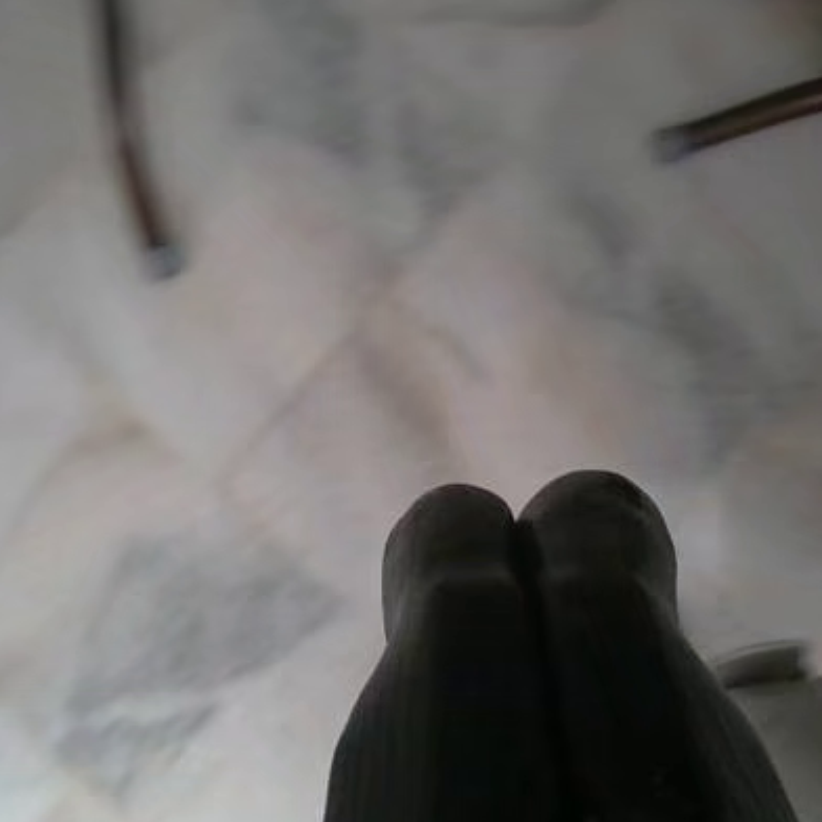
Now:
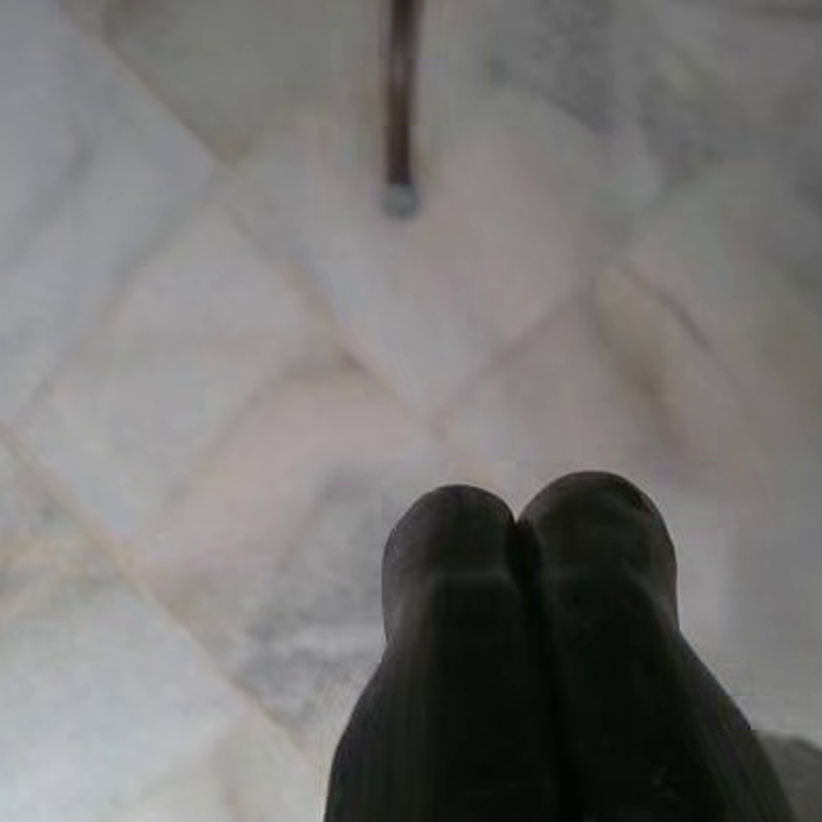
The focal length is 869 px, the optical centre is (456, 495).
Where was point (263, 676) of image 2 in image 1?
[82, 747]
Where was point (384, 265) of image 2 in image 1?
[157, 327]
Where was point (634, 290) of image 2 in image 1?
[405, 327]
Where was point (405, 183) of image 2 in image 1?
[163, 243]
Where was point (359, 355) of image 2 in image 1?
[141, 421]
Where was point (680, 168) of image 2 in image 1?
[441, 196]
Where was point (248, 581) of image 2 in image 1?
[58, 657]
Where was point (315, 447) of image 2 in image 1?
[108, 518]
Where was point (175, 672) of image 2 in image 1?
out of view
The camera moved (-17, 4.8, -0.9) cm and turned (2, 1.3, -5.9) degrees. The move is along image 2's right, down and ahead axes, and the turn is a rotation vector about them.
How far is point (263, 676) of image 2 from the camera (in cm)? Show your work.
In image 1: (82, 747)
Lens distortion: small
Without the rotation = (82, 747) rotated by (-2, -1.3, 5.9) degrees = (28, 741)
Parallax in x = 28 - 263 = -235 px
Pixels from centre = 28 - 456 = -428 px
Depth = (focal length * move right - pixels from centre * move ahead) / parallax = (869 * (-17) - (-428) * (-0.9)) / (-235) = (-14773 - 385.2) / (-235) = -15158.2 / (-235) = 64.5 cm
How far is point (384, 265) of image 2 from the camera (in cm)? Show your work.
In image 1: (157, 327)
Lens distortion: small
Without the rotation = (157, 327) rotated by (-2, -1.3, 5.9) degrees = (154, 326)
Parallax in x = 154 - 384 = -230 px
Pixels from centre = 154 - 456 = -302 px
Depth = (focal length * move right - pixels from centre * move ahead) / parallax = (869 * (-17) - (-302) * (-0.9)) / (-230) = (-14773 - 271.8) / (-230) = -15044.8 / (-230) = 65.4 cm
